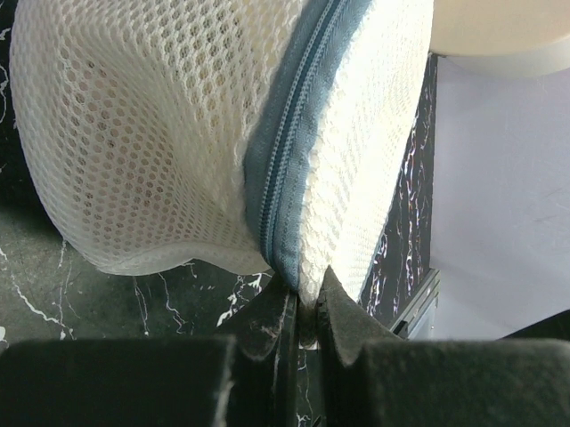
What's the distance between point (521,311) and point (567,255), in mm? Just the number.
145
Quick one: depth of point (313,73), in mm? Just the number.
90
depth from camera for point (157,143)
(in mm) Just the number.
124
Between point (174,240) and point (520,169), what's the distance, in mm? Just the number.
675
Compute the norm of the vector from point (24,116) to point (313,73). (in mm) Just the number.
94
